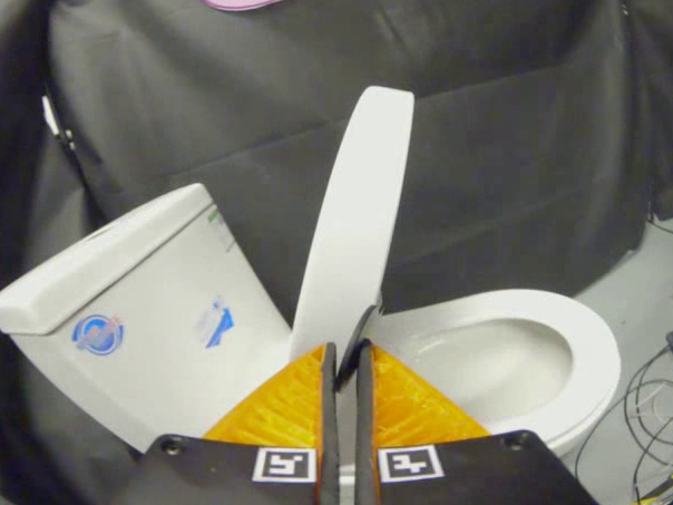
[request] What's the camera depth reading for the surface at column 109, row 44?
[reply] around 20.2 inches
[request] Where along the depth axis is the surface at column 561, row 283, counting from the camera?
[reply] around 36.9 inches
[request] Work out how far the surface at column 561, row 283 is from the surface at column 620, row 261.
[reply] around 11.4 inches
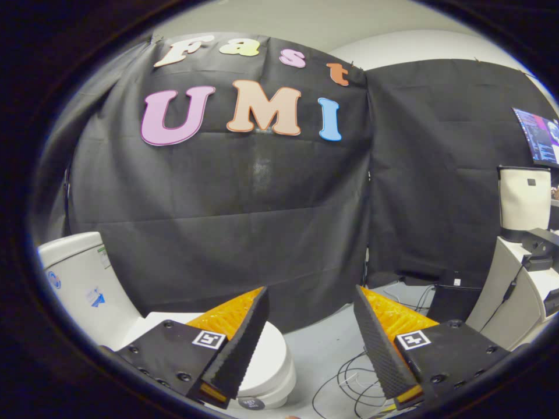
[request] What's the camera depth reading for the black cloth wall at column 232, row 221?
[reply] around 29.1 inches
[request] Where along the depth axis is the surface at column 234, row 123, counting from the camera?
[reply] around 27.0 inches
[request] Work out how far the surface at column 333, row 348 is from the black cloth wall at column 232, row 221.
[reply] around 30.9 inches
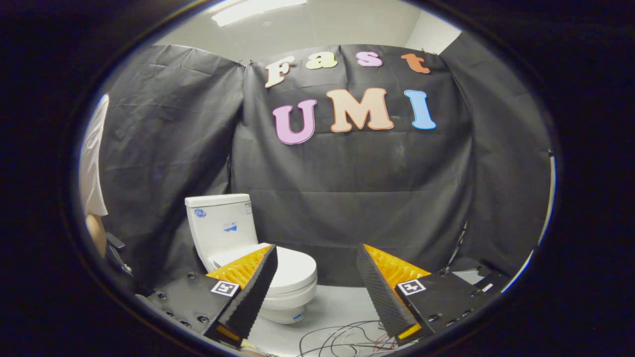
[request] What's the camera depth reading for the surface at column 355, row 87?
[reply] around 31.0 inches
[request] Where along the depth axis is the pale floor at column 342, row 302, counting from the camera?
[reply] around 27.9 inches
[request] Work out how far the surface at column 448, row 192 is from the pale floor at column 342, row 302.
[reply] around 37.4 inches
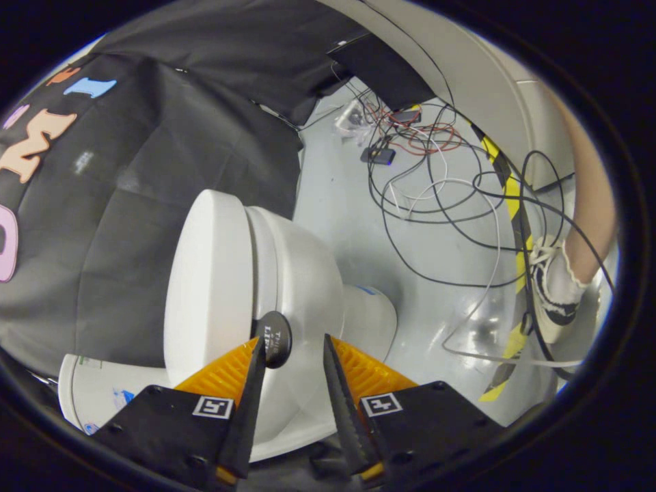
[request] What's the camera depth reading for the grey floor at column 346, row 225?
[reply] around 25.6 inches
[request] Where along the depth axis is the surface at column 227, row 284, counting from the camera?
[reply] around 5.8 inches
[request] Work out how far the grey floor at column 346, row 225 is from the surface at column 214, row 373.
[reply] around 23.4 inches
